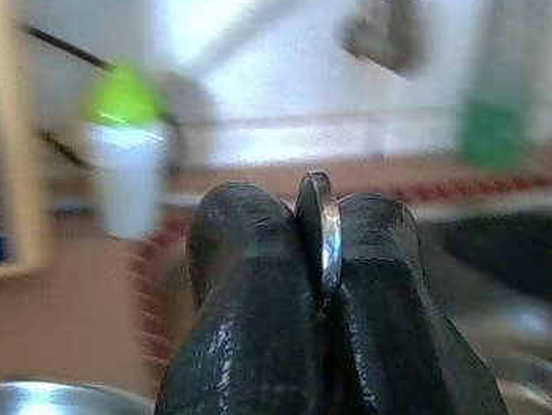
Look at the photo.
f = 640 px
Q: Give the 3D distance separating the point at [208, 123] and the point at [496, 178]. (Unit: centimetres)
A: 26 cm
Q: Range to the point at [373, 359] in centimetres?
A: 6 cm
Q: Distance of the point at [208, 123] from the lens in centimetres?
A: 51 cm
Q: Say which is nearer to the lens: the point at [46, 51] or the point at [471, 178].
A: The point at [46, 51]
